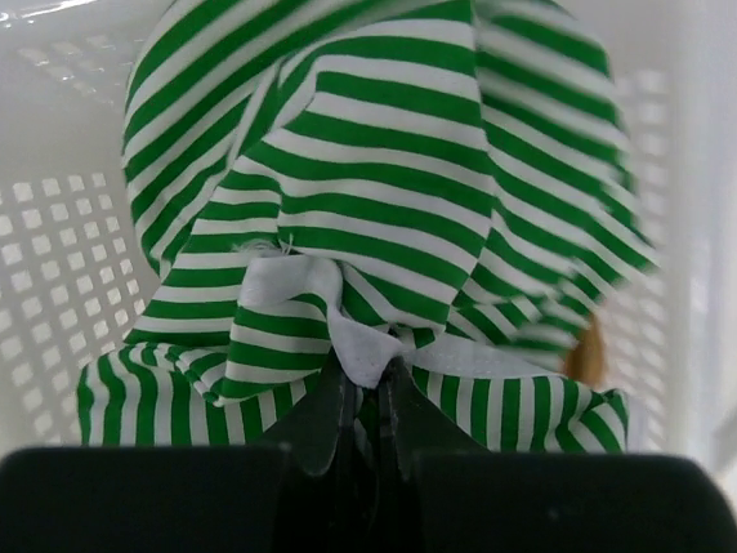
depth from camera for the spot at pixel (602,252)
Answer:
The camera is 15.6 centimetres from the spot at pixel (602,252).
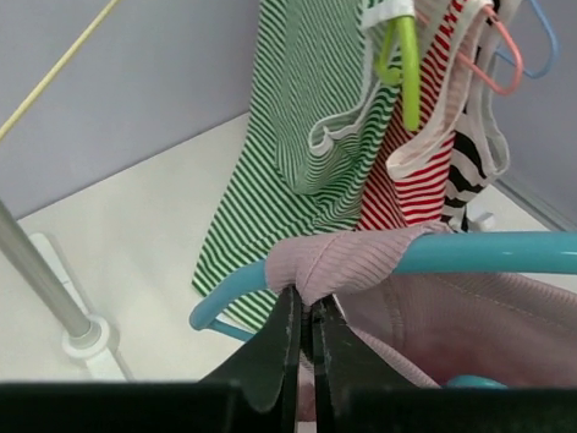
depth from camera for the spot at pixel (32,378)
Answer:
The camera is 55.2 centimetres from the spot at pixel (32,378).
